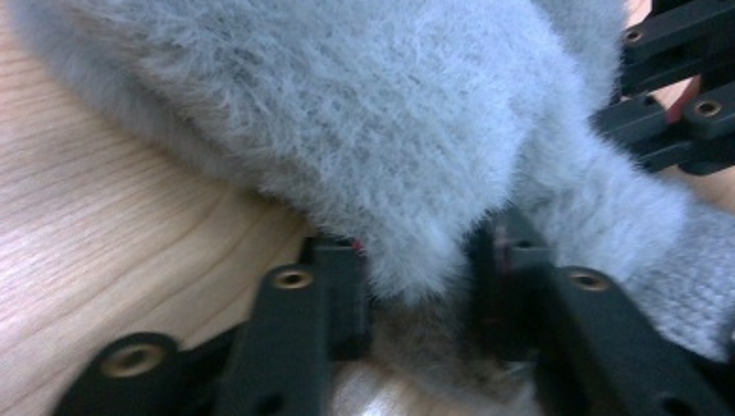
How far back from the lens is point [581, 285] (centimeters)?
I'd estimate 6.9 centimeters.
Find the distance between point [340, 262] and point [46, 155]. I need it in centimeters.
Estimated: 7.2 centimeters.
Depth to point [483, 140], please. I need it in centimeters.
Roughly 9.4 centimeters.
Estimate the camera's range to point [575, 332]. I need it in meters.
Roughly 0.060 meters from the viewpoint.
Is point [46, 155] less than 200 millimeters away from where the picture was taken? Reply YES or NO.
YES.
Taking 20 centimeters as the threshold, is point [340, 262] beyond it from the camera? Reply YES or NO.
NO.
